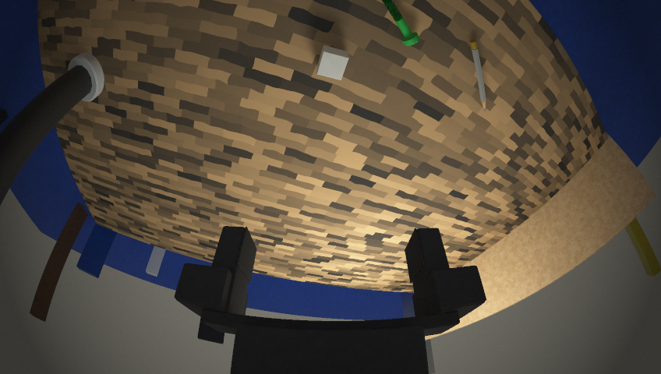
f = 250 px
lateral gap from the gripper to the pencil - Right 21.5 centimetres
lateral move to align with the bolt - Right 8.4 centimetres
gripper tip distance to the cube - 22.9 centimetres
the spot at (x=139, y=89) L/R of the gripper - Left
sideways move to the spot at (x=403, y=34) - Right 8.9 centimetres
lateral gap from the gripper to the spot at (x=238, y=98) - Left 13.8 centimetres
